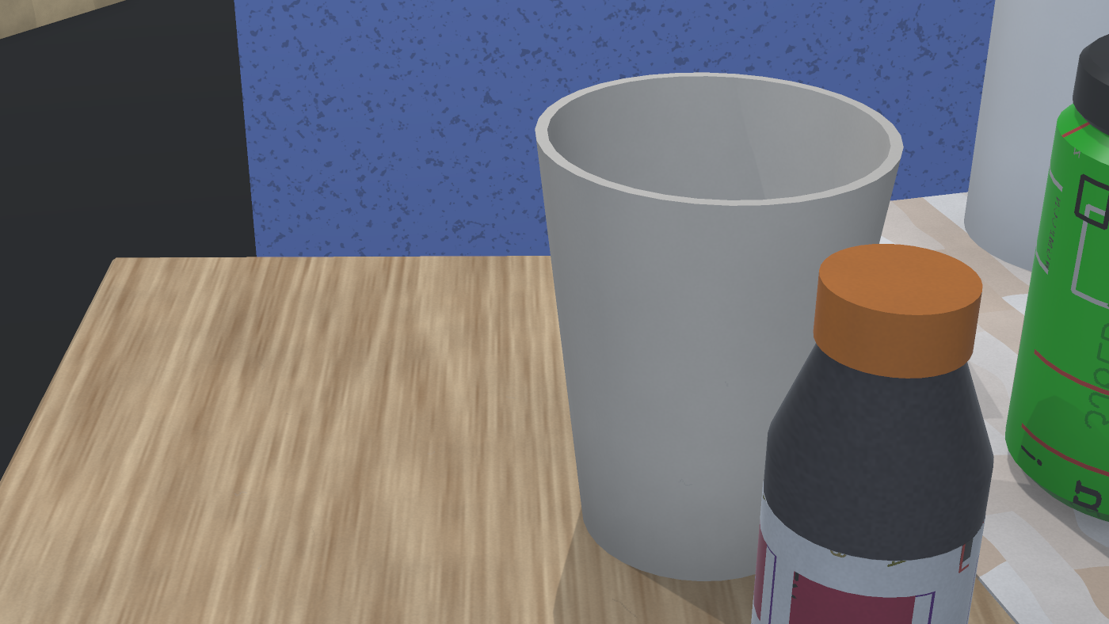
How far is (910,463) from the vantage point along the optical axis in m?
0.29

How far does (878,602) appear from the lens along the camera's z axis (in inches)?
11.80

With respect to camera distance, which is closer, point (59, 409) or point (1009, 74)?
point (59, 409)

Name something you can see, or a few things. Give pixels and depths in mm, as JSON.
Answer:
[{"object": "bottle", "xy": [878, 450], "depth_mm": 289}]

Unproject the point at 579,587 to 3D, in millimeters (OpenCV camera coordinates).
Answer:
(6, 71, 403)

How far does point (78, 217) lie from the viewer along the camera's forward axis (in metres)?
2.42

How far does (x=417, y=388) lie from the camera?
49.1 cm

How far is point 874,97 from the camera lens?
3.061 feet

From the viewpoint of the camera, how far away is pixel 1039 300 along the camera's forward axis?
0.42 meters

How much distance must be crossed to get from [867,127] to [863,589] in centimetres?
13.9

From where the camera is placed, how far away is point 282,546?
0.42 metres

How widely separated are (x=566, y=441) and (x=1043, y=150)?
0.21m

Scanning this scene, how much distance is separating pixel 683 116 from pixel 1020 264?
203 mm

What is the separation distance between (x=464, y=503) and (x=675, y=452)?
0.08 m

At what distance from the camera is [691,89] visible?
0.42 m

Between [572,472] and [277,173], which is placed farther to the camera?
[277,173]

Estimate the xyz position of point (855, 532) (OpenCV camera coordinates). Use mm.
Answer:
(56, 41, 294)

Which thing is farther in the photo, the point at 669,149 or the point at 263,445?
the point at 263,445
